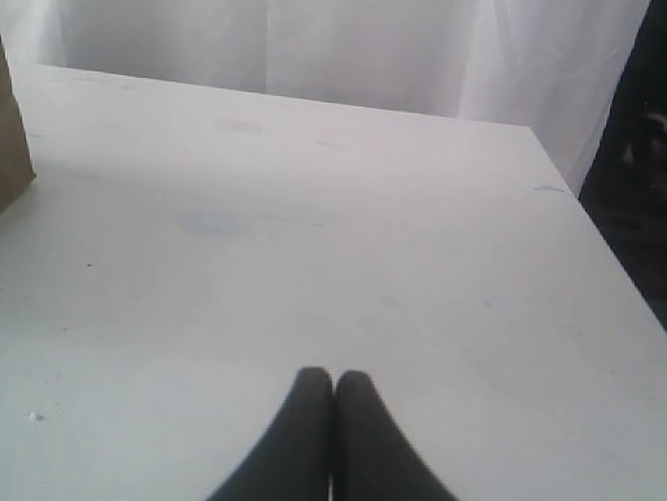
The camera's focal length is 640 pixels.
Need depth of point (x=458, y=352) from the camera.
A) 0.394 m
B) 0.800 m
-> A
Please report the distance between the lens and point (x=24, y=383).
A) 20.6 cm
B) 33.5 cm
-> B
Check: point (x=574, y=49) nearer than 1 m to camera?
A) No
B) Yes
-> B
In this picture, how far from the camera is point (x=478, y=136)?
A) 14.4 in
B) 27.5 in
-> B
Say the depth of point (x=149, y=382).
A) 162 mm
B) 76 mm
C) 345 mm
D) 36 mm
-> C
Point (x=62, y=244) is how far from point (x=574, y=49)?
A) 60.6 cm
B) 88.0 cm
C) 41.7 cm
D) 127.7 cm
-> A
